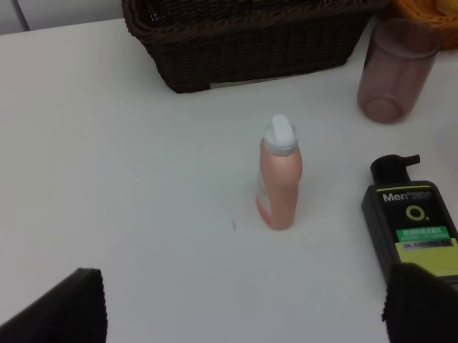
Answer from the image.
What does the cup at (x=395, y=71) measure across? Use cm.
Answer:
Something like 6.3 centimeters.
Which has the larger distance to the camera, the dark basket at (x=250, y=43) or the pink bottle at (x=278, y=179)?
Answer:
I think the dark basket.
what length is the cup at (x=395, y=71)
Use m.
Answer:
I'd put the cup at (x=395, y=71) at 0.109 meters.
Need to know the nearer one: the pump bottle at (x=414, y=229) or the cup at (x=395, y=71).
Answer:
The pump bottle is closest.
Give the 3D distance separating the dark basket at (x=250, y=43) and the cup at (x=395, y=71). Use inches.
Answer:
It's about 6.2 inches.
